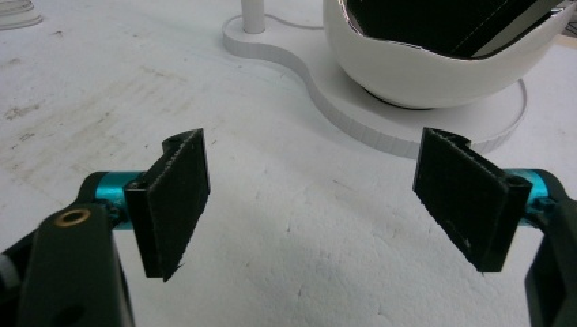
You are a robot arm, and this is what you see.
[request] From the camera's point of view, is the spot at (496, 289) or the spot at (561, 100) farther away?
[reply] spot at (561, 100)
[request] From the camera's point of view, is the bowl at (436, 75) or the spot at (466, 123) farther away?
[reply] spot at (466, 123)
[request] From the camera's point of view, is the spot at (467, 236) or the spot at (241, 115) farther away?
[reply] spot at (241, 115)
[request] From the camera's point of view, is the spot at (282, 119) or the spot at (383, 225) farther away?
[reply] spot at (282, 119)
